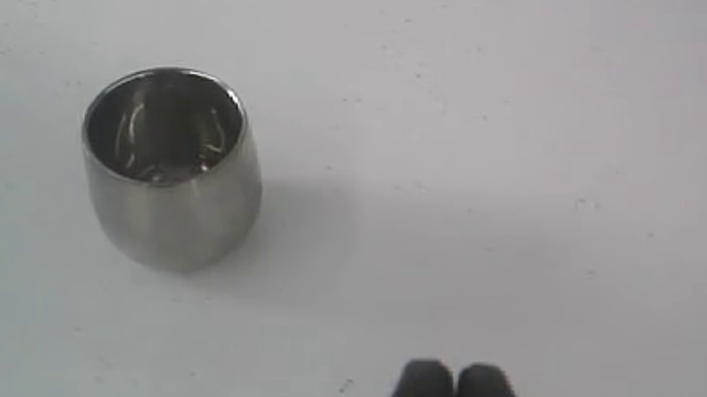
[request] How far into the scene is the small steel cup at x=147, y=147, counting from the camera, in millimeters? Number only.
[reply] 409
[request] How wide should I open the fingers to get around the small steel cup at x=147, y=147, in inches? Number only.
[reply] 2.7
